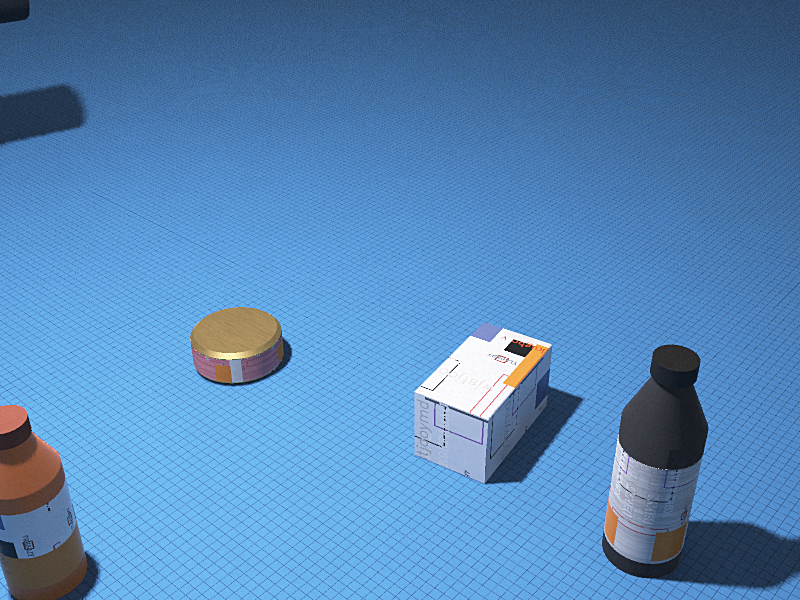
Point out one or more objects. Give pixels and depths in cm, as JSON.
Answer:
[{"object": "can", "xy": [237, 345], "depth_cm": 86.6}]

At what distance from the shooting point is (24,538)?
2.066ft

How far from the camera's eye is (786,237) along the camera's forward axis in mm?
1108

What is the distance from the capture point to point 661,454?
2.029 feet

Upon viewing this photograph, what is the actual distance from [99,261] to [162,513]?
0.421 meters

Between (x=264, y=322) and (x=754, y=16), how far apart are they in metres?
1.410

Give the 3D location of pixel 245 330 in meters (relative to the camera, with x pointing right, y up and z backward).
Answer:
(-0.144, -0.028, -0.887)

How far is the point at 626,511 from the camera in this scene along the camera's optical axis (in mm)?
658

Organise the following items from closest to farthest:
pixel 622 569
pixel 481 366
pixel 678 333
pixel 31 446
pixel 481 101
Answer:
pixel 31 446
pixel 622 569
pixel 481 366
pixel 678 333
pixel 481 101

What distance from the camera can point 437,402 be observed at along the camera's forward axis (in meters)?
0.747

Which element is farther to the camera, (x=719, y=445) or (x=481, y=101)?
(x=481, y=101)

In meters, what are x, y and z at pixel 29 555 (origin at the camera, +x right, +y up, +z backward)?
(-0.249, -0.172, -0.638)

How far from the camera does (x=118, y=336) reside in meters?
0.941

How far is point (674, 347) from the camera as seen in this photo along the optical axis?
24.43 inches

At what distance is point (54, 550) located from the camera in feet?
2.120

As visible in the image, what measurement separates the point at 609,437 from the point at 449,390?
156 millimetres

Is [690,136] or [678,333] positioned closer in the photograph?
[678,333]

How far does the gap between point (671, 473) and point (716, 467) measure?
0.173 meters
